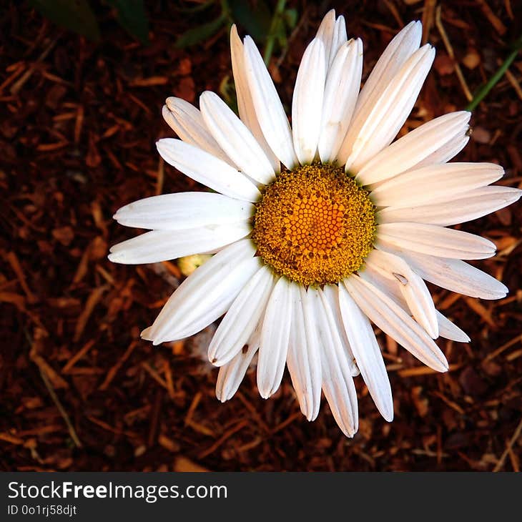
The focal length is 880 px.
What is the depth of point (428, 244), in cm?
14.2
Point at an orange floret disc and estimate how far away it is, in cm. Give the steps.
Pixel: (314, 224)
Opposite edges: (254, 223), (375, 226)
Span in pixels = sqrt((375 - 254)^2 + (226 - 223)^2) = 121 px
True span ≈ 2.0 cm
Depth = focal length * true span / span in pixels = 880 * 2.0 / 121 = 14.5 cm
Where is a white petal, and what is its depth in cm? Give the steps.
Pixel: (336, 371)
Opposite edges: (319, 291), (350, 437)
Span in pixels = sqrt((350 - 319)^2 + (437 - 291)^2) = 149 px
True span ≈ 2.5 cm
Depth = focal length * true span / span in pixels = 880 * 2.5 / 149 = 14.8 cm
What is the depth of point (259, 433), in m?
0.196
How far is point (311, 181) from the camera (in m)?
0.146
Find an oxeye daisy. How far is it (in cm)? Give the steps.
Pixel: (318, 222)
Opposite edges: (261, 394), (412, 22)
Span in pixels = sqrt((412 - 261)^2 + (394 - 22)^2) = 401 px
True span ≈ 6.5 cm
Depth = focal length * true span / span in pixels = 880 * 6.5 / 401 = 14.3 cm
